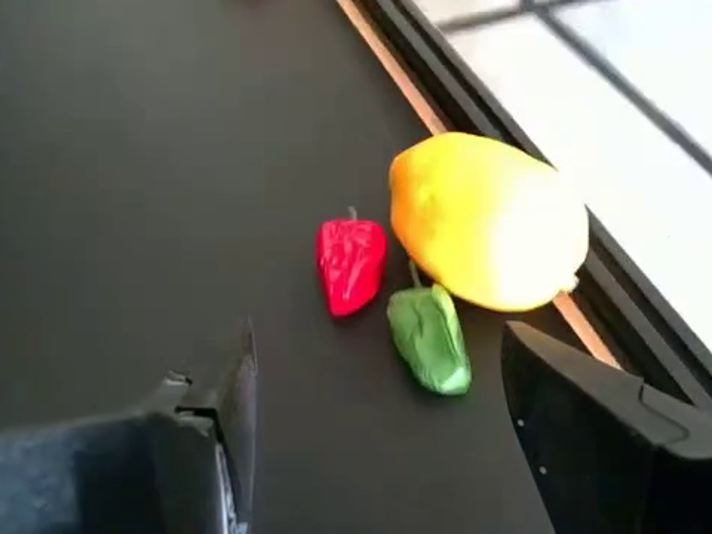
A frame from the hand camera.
- How much farther than the point at (350, 430) is the point at (211, 196) from the camera? Roughly is fine.
- 5 centimeters
